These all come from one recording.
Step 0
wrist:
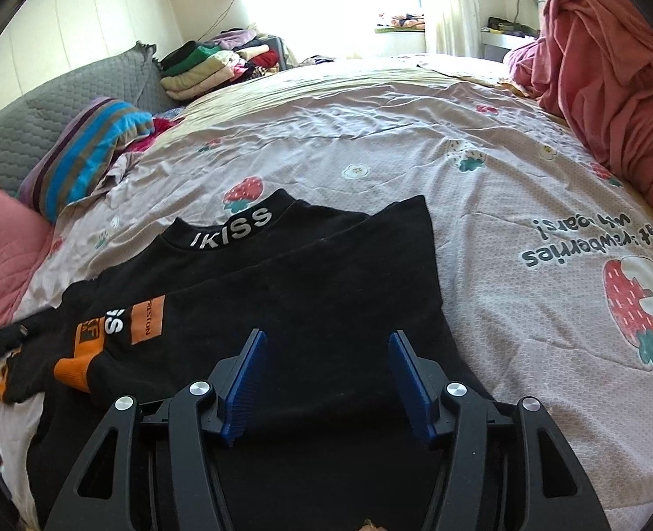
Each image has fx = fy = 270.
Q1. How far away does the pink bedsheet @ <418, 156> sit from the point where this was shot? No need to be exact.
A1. The pink bedsheet @ <418, 156> sits about 12 inches away.

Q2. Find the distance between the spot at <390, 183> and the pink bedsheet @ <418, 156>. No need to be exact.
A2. Just about 3 inches.

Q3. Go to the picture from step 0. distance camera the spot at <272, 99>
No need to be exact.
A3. Somewhere near 28 inches.

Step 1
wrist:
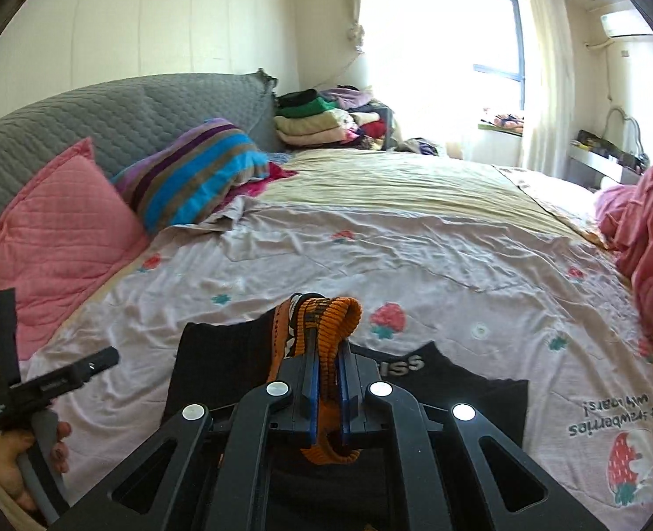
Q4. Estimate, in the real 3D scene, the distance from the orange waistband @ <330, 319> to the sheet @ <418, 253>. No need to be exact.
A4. Close to 18 inches.

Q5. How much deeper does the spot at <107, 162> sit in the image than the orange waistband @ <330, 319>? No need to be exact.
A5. 21 inches behind.

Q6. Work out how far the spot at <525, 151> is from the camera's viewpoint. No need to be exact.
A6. 77 inches.

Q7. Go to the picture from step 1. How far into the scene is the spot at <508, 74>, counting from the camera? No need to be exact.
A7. Approximately 74 inches.

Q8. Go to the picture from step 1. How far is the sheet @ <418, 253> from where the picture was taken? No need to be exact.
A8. 21 inches or so.

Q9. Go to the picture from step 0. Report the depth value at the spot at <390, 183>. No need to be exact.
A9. It's 11 inches away.

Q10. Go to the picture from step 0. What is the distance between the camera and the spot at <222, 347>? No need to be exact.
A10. I'd say 7 inches.

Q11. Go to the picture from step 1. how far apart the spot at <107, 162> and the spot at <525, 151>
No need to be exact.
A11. Looks like 122 inches.

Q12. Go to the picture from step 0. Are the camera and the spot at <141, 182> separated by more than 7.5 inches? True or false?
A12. True.

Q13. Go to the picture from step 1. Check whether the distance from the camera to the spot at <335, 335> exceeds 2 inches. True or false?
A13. True.

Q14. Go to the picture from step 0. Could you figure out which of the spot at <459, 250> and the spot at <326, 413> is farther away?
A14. Probably the spot at <459, 250>.

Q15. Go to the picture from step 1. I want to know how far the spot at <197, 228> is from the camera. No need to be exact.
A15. I'd say 25 inches.

